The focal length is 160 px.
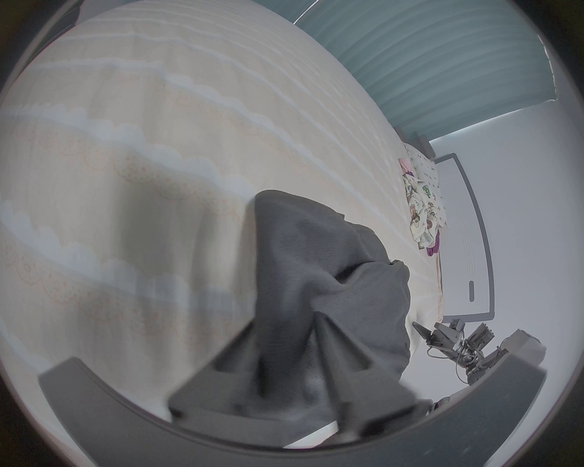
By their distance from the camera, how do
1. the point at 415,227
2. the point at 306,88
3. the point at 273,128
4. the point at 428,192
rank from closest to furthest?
the point at 273,128, the point at 306,88, the point at 415,227, the point at 428,192

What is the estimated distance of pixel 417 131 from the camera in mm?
1246

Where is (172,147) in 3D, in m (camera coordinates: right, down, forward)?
(-0.078, -0.056, 0.080)

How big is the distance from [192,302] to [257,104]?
182 mm

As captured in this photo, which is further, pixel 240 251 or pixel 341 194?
pixel 341 194

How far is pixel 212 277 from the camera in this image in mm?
85

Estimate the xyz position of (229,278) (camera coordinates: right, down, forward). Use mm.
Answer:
(-38, 28, 92)

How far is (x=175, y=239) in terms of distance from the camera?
7.6 centimetres

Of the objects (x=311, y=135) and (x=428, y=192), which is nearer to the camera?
(x=311, y=135)

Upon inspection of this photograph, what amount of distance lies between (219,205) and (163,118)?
0.080 m

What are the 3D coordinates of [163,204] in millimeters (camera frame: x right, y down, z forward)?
(-73, -16, 74)

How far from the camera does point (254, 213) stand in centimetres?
10.7

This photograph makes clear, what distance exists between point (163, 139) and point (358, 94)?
765mm

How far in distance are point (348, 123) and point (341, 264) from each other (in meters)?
0.308

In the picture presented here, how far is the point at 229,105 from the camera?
111mm

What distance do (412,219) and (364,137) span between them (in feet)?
1.074

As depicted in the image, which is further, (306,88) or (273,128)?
(306,88)

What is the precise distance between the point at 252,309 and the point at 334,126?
0.929ft

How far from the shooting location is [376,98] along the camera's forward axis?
3.397 ft

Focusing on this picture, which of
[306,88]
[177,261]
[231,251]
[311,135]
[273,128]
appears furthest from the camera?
[306,88]

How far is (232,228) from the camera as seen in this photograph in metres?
0.099

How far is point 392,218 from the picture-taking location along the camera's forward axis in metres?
0.319

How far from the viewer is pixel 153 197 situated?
0.071 meters
